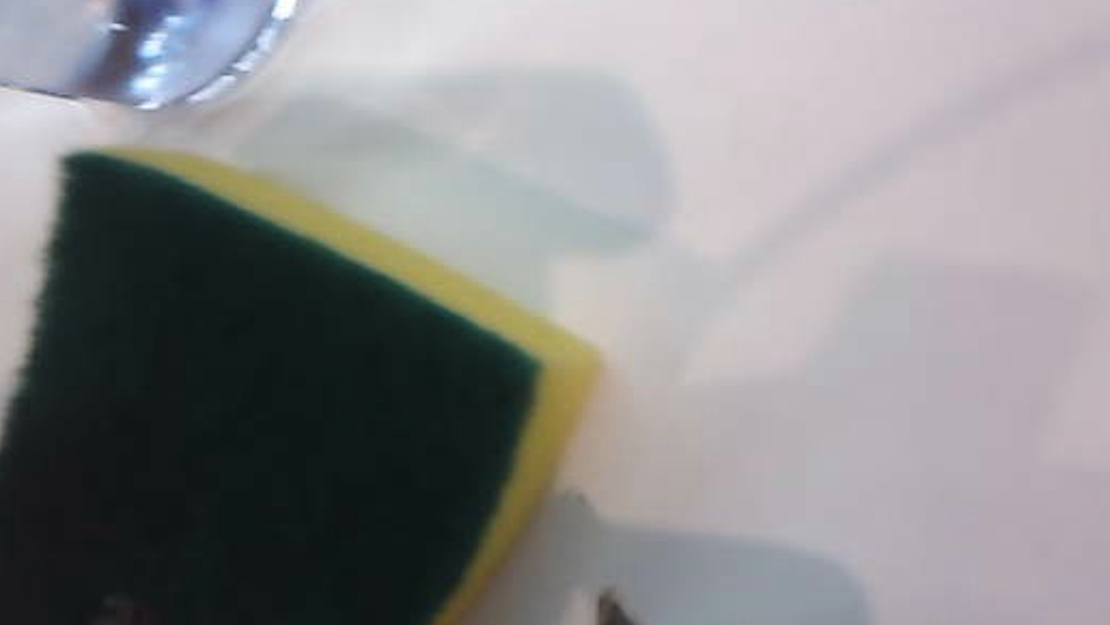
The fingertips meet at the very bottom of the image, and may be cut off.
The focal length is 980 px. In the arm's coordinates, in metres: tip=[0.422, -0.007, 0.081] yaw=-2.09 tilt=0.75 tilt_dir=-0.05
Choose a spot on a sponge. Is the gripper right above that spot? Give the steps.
Sponge: at (281, 436)
Where the gripper would land: (460, 568)
Offset right in the picture ≈ -0.023 m
Offset up in the picture ≈ 0.014 m
Picture right, in the arm's axes = (cos(yaw), sin(yaw)) = (cos(-2.09), sin(-2.09)) = (-0.496, -0.868)
Picture up, in the arm's axes = (-sin(yaw), cos(yaw)) = (0.868, -0.496)
Move = offset right × picture right + offset up × picture up = -0.023 × (-0.496, -0.868) + 0.014 × (0.868, -0.496) = (0.024, 0.013) m
Target = tip + move = (0.422, -0.007) + (0.024, 0.013) = (0.446, 0.006) m
Length of the move = √(0.024² + 0.013²) = 0.027 m
Lined up (within 0.02 m)? 0.027 ≥ 0.02, so no
